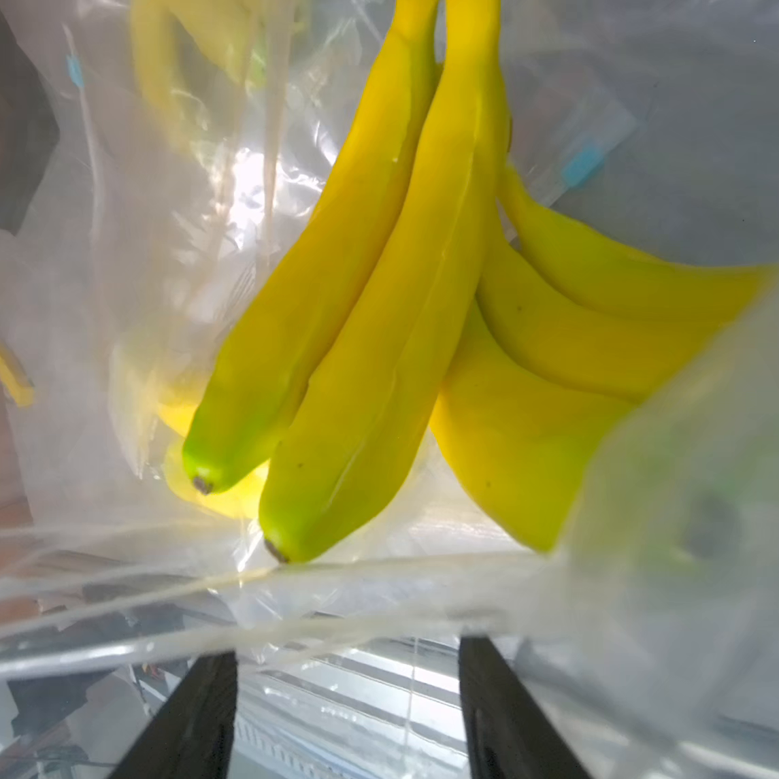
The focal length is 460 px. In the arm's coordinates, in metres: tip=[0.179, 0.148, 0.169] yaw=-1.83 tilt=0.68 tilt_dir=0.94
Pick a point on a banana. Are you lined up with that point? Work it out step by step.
Banana: at (344, 457)
Spot straight below the gripper: (556, 450)
Gap right in the picture ≈ -0.014 m
Gap up in the picture ≈ 0.034 m
Picture right, in the arm's axes = (cos(yaw), sin(yaw)) = (cos(-1.83), sin(-1.83)) = (-0.256, -0.967)
Picture up, in the arm's axes = (-sin(yaw), cos(yaw)) = (0.967, -0.256)
Move = gap right × picture right + gap up × picture up = -0.014 × (-0.256, -0.967) + 0.034 × (0.967, -0.256) = (0.036, 0.005) m
New position = tip + move = (0.179, 0.148) + (0.036, 0.005) = (0.215, 0.153) m
Distance to move = √(0.036² + 0.005²) = 0.036 m
Lined up (within 0.02 m)? 0.036 ≥ 0.02, so no
